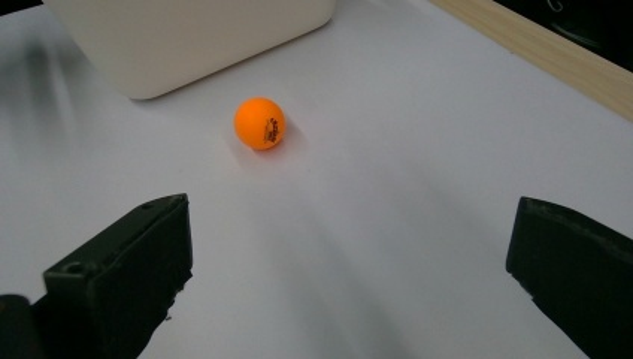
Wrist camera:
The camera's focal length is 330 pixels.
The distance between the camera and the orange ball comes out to 9.5 in.
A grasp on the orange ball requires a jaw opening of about 1.5 in.
